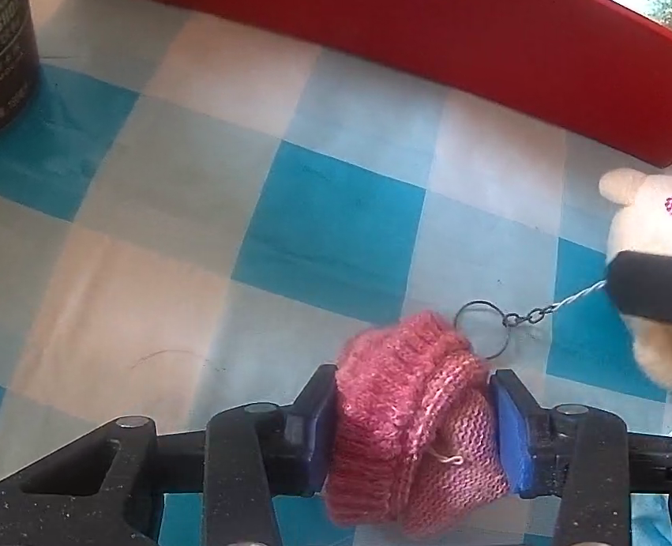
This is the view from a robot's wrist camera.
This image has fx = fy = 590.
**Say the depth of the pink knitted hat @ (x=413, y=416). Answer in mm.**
121

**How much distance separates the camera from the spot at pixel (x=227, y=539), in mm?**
67

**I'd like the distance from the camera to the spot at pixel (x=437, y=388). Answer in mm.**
125

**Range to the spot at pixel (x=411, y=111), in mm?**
219

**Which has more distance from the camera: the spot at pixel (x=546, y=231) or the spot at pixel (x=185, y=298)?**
spot at pixel (x=546, y=231)

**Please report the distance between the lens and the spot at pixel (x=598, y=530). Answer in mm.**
63

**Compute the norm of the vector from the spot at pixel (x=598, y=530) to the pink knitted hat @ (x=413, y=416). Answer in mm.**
60

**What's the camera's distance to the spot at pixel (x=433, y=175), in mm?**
211

